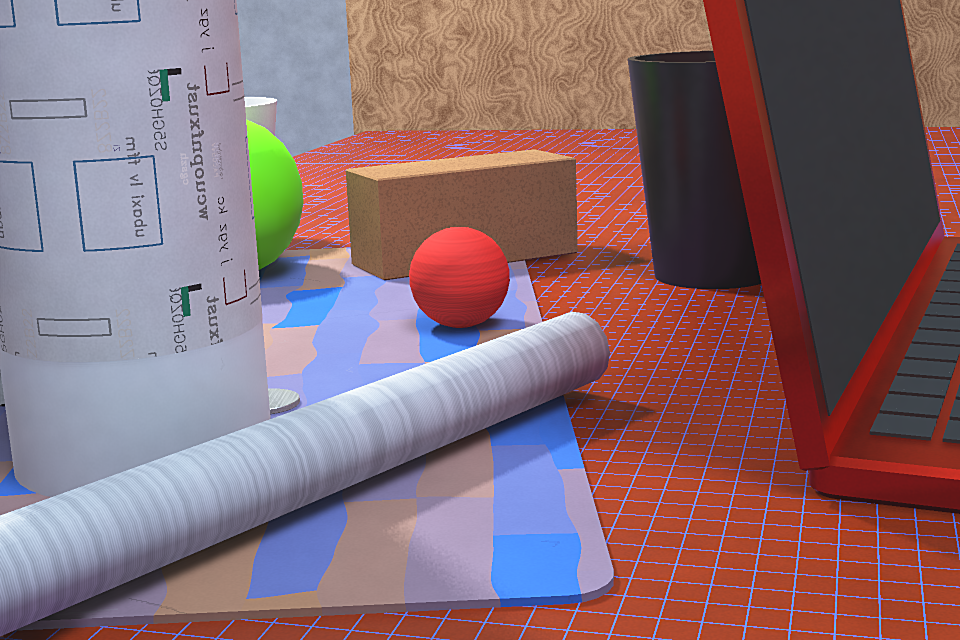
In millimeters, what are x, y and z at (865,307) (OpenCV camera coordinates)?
(122, -4, 424)

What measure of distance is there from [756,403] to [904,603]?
14.2 centimetres

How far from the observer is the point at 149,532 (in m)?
0.31

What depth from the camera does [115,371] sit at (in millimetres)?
360

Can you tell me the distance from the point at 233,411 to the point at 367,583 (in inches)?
3.46

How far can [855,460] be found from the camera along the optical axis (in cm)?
35.1

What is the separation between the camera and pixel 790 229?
0.35 meters

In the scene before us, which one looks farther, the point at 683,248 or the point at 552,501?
the point at 683,248

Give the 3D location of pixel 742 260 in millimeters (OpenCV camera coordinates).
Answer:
(114, -26, 585)

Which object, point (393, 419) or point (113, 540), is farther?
point (393, 419)

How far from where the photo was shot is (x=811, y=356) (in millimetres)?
351

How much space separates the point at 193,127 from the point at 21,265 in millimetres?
59

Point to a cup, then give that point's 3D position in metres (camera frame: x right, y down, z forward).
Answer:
(690,173), at (0.090, -0.063, 0.573)

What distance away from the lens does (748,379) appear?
1.511ft

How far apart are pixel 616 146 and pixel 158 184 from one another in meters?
0.74

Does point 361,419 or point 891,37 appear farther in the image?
point 891,37

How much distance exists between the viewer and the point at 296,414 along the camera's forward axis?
0.35 meters

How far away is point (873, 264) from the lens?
447mm
